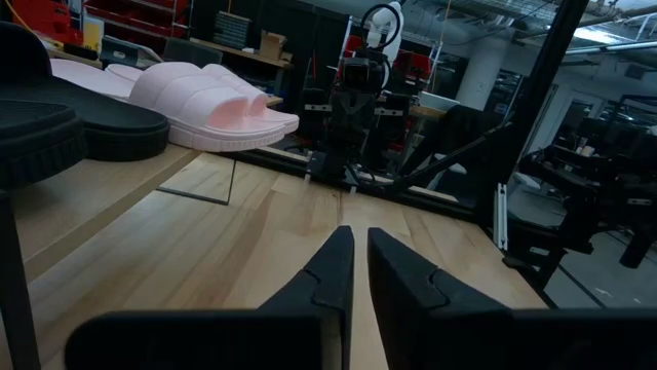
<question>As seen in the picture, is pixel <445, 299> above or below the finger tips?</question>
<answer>Below</answer>
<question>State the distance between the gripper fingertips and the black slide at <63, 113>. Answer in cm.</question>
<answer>Roughly 16.4 cm</answer>
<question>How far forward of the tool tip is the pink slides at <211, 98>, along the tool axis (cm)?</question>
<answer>Roughly 22.8 cm</answer>
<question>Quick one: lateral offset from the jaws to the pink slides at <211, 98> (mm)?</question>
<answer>Left by 124 mm</answer>
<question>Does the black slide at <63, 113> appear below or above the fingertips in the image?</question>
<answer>Above</answer>
